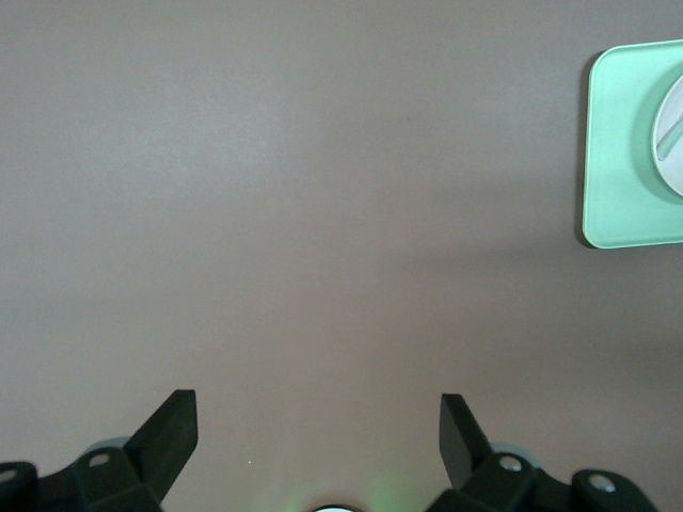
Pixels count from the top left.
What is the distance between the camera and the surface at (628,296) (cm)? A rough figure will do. 61 cm
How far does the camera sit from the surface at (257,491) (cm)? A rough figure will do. 69 cm
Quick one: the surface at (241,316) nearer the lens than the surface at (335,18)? nope
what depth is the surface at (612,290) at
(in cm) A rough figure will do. 61 cm
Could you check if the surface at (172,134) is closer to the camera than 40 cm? nope
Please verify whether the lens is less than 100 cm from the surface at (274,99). yep
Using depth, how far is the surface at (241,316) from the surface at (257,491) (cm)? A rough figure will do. 31 cm
